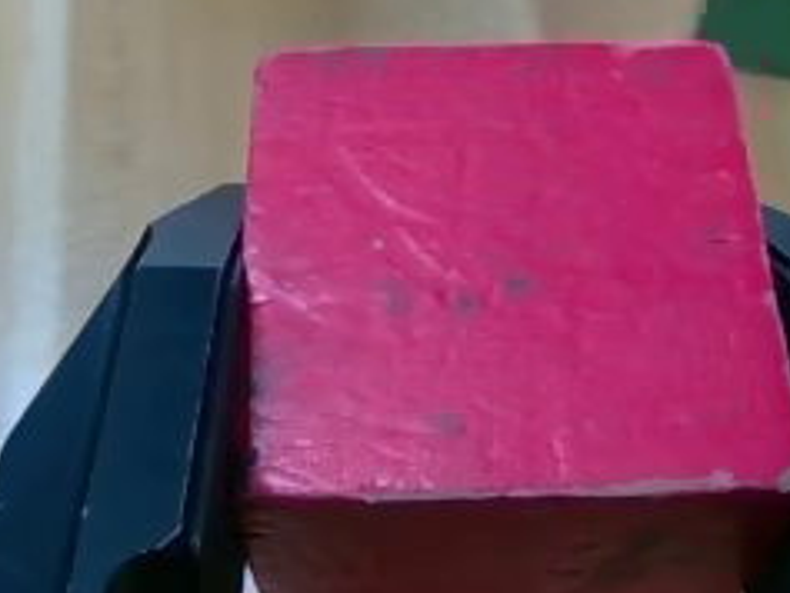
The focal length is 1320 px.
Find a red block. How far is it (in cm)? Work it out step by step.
Position in the image: (525, 441)
Edge pixels: (251, 346), (781, 346)
Apparent size = 781 - 251 = 530 px
Actual size ≈ 4.1 cm
Distance from the camera = focal length * actual size / apparent size = 1320 * 4.1 / 530 = 10.2 cm
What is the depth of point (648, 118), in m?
0.113
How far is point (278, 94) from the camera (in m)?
0.116
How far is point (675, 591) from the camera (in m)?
0.110
